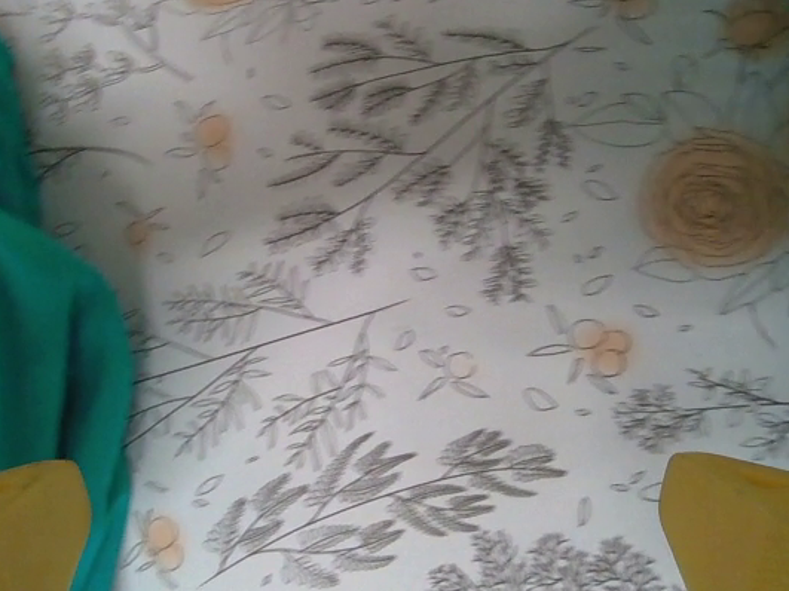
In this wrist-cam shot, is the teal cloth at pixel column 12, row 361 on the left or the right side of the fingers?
left

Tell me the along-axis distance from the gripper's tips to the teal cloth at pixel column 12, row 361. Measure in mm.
57

